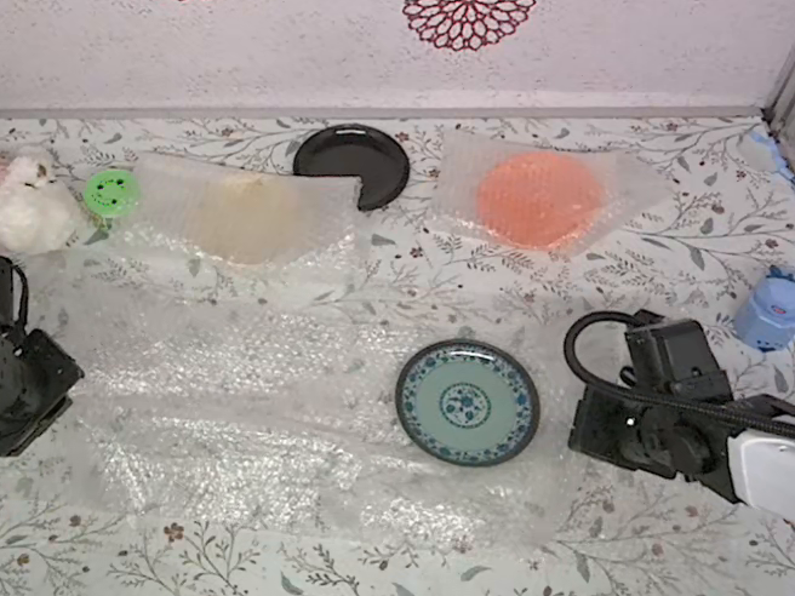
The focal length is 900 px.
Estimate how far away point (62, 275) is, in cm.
105.1
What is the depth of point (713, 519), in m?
0.885
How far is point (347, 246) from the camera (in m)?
1.014
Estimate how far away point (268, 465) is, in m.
0.890
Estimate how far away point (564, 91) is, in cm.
126.6
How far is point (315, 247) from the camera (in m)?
1.026
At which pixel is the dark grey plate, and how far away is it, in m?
(348, 148), 1.180 m
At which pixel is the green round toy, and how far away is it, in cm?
(113, 193), 109.1 cm
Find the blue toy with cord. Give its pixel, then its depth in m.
(777, 309), 0.956 m
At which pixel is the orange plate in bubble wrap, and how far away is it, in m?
(550, 192), 1.108 m
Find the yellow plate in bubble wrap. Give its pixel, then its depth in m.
(228, 213), 1.088 m
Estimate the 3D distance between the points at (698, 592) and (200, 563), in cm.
46.8
